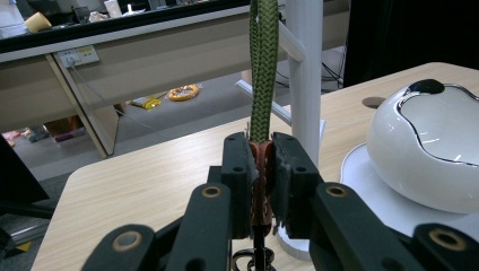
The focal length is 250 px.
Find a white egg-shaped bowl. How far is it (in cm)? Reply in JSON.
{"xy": [429, 165], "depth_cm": 19.3}
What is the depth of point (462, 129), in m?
0.260
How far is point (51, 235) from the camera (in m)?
0.287
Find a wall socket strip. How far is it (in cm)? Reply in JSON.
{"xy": [80, 55], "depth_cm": 123.9}
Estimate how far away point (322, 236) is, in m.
0.071
